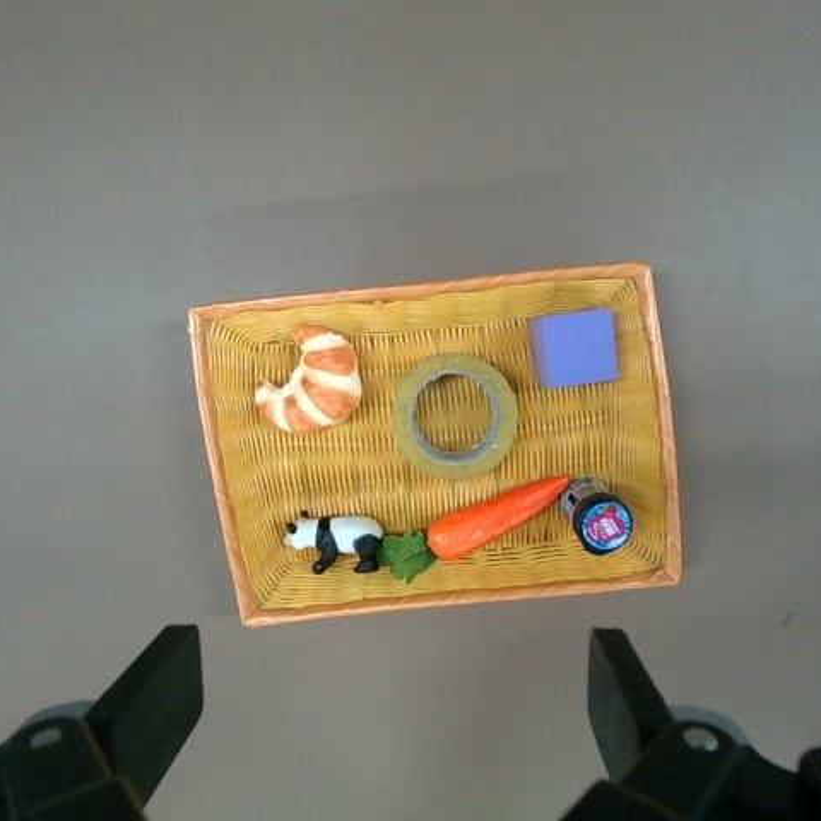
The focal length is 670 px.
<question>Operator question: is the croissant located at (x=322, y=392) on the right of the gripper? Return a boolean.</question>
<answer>false</answer>
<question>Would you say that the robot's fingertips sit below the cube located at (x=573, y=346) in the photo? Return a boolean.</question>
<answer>true</answer>
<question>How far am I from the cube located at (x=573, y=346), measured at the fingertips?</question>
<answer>43 cm</answer>
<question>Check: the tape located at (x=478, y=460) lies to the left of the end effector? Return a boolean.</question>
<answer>false</answer>
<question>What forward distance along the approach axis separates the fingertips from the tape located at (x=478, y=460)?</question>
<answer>42 cm</answer>
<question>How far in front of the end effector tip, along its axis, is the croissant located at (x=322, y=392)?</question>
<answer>42 cm</answer>
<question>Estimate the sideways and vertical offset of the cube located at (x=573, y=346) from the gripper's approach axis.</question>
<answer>right 13 cm; up 9 cm</answer>
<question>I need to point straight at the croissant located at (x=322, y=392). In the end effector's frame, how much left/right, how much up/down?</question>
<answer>left 9 cm; up 5 cm</answer>
